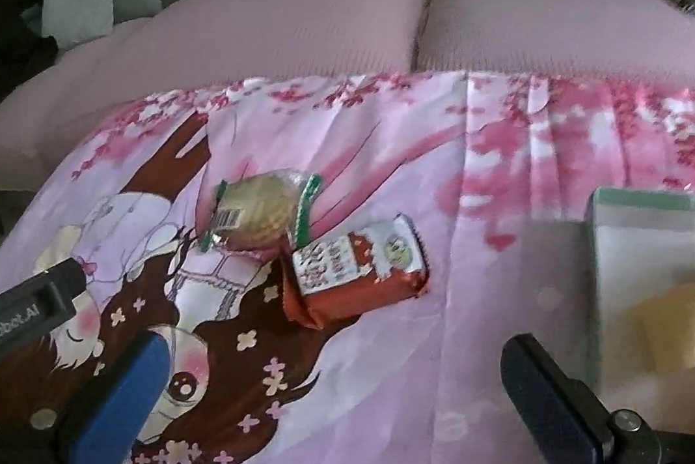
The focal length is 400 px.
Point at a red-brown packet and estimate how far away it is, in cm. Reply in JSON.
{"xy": [373, 267], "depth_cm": 20.1}
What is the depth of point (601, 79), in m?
0.282
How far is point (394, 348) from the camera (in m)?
0.191
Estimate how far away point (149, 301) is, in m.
0.249
